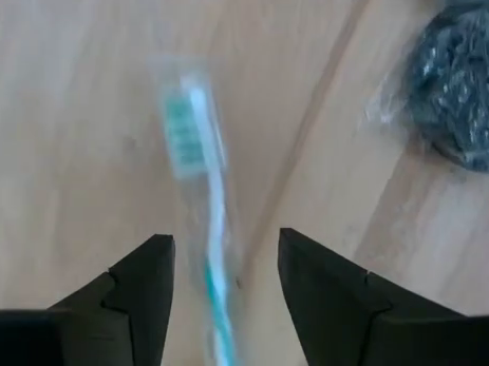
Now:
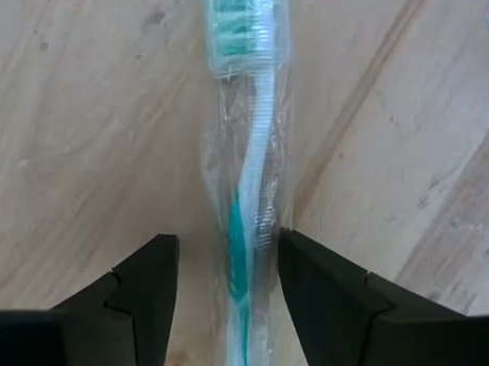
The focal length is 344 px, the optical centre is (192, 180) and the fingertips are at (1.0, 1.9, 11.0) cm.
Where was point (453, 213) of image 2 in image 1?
[368, 250]
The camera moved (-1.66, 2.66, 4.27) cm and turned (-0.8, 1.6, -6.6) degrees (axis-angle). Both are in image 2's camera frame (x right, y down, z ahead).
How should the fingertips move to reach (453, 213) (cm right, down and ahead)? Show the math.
Same point in image 1: (368, 250)
Lens distortion: small
Without the rotation = (368, 250) rotated by (0.8, -1.6, 6.6) degrees = (347, 263)
Disparity in x = 347 - 453 = -106 px
Pixels from centre = 347 - 192 = 155 px
Depth = (focal length * move right - pixels from centre * move ahead) / disparity = (344 * (-1.66) - 155 * 4.27) / (-106) = (-571.04 - 661.85) / (-106) = -1232.89 / (-106) = 11.6 cm
Right of the camera = (x - centre x) * depth / focal length = (453 - 192) * 11.6 / 344 = 8.8 cm
Down from the camera = (y - centre y) * depth / focal length = (213 - 180) * 11.6 / 344 = 1.1 cm
Offset = (right, down, depth) - fingertips = (8.8, 1.1, 11.6) - (1.0, 1.9, 11.0) = (7.8, -0.8, 0.6) cm
If I closed now, would that point be between the fingertips? no
